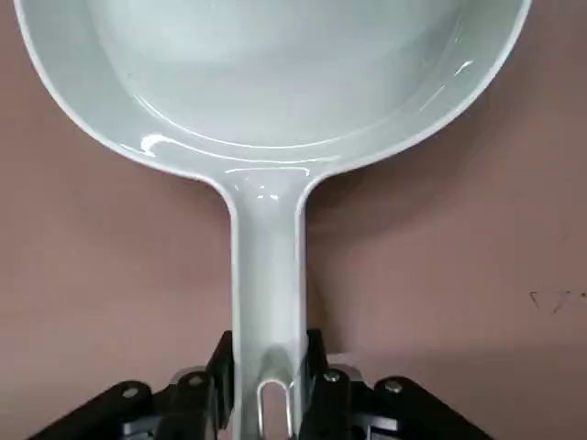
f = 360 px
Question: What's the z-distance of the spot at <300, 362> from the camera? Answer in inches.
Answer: 5.4 inches.

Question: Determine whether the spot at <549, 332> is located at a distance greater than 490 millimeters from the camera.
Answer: No.

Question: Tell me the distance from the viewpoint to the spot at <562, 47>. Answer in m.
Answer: 0.186 meters.

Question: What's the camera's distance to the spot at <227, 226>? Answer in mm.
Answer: 212 millimeters.

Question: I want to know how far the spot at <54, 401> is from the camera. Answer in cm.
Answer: 23.9 centimeters.

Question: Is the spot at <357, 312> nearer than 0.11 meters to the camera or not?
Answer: No.

